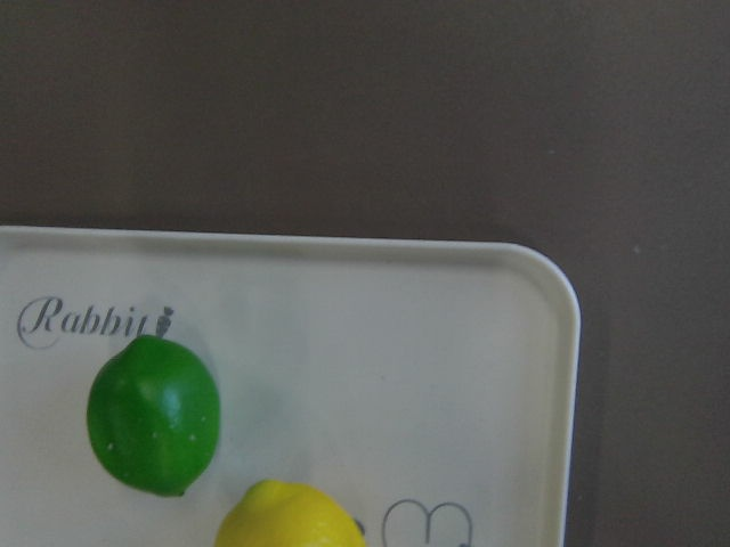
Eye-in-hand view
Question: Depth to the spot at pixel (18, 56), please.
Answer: 26.8 centimeters

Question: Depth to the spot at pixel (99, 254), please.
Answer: 26.7 centimeters

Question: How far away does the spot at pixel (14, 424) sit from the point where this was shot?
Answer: 28.1 centimeters

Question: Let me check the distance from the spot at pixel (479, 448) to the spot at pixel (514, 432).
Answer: 1.8 centimeters

